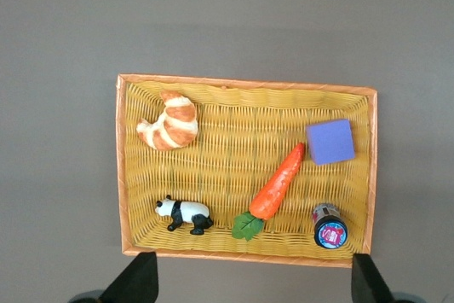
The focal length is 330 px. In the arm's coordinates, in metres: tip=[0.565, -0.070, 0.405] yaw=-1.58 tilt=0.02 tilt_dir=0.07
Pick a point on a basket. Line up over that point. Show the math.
Basket: pixel (252, 122)
Where the gripper would land: (270, 168)
Gap right in the picture ~ -0.028 m
Gap up in the picture ~ 0.078 m
Picture right, in the arm's axes = (cos(yaw), sin(yaw)) = (cos(-1.58), sin(-1.58)) = (-0.009, -1.000)
Picture up, in the arm's axes = (-sin(yaw), cos(yaw)) = (1.000, -0.009)
Move = gap right * picture right + gap up * picture up = -0.028 * (-0.009, -1.000) + 0.078 * (1.000, -0.009) = (0.078, 0.027) m
New position = tip + move = (0.565, -0.070) + (0.078, 0.027) = (0.643, -0.043) m
Length of the move = sqrt(0.078**2 + 0.027**2) = 0.083 m
Lined up before the move (within 0.02 m)? 0.083 >= 0.02, so no
